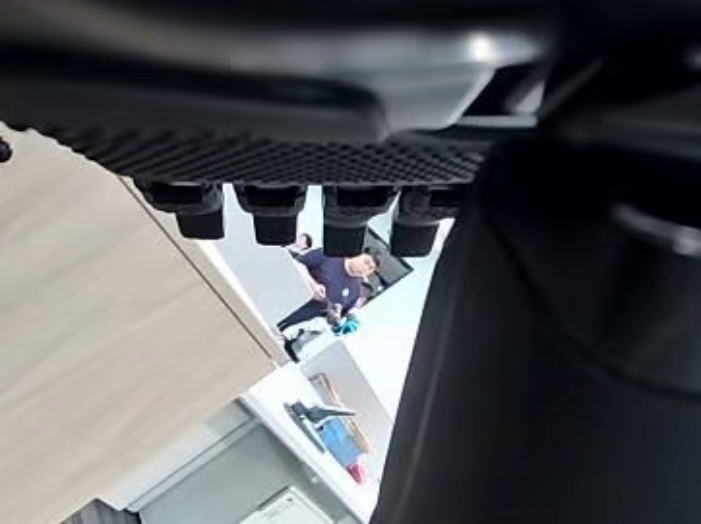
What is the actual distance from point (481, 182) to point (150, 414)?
734 millimetres

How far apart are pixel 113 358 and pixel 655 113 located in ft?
2.18

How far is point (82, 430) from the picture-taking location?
0.67 metres

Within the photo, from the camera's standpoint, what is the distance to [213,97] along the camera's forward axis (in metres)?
0.05

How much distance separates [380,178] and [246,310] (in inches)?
24.91

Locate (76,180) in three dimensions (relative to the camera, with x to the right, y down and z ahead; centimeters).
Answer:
(-24.5, -7.2, 50.9)

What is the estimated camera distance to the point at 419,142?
62 millimetres

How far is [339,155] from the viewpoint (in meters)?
0.07

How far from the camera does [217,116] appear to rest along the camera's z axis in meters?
0.06

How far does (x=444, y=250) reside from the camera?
61 millimetres

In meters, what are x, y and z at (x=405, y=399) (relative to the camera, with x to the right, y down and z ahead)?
(0.006, 0.016, 0.067)

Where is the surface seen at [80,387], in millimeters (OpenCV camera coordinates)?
(-308, 143, 633)

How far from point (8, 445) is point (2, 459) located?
0.074 ft

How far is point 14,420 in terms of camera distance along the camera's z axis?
24.16 inches

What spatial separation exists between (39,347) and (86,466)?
0.22m

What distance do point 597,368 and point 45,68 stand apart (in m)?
0.05

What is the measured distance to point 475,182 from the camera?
2.34 inches

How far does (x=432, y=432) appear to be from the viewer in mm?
58
